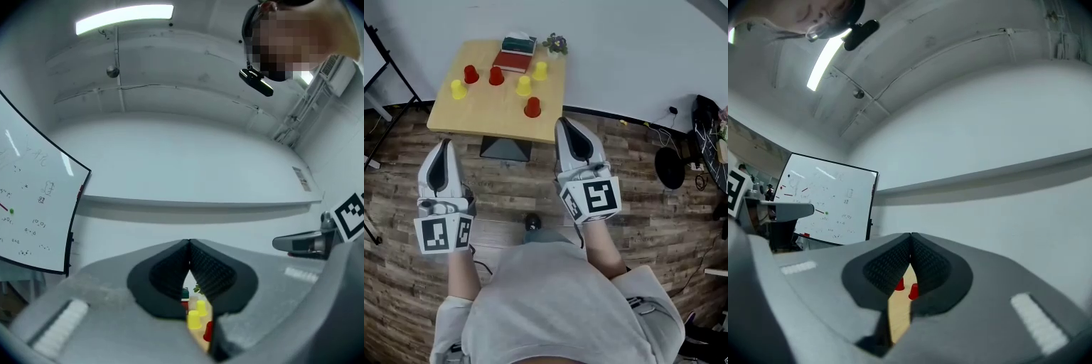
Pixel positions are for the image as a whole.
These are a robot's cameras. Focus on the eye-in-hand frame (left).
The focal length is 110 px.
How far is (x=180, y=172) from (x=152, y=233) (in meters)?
0.59

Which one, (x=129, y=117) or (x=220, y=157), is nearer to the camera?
(x=220, y=157)

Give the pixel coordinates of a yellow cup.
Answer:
(202, 312)

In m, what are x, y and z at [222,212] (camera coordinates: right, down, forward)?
(0.405, 0.300, 0.996)

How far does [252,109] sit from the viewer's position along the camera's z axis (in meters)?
1.44

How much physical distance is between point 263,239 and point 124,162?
162.7cm

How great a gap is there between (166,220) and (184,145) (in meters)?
0.84

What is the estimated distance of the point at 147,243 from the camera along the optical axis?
77.0 cm

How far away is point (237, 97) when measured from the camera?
148.6cm

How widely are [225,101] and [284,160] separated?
146.7 centimetres

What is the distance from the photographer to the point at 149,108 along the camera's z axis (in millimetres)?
1593

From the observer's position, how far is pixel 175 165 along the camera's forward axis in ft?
3.37

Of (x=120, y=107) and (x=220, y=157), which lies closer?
(x=220, y=157)

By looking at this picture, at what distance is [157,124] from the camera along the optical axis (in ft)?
4.66

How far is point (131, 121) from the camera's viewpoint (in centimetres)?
139.7

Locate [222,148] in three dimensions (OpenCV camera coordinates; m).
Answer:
(0.509, -0.425, 1.283)

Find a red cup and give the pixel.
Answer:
(208, 330)

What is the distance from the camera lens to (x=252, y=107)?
139.5cm

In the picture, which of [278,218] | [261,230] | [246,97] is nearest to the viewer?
[261,230]
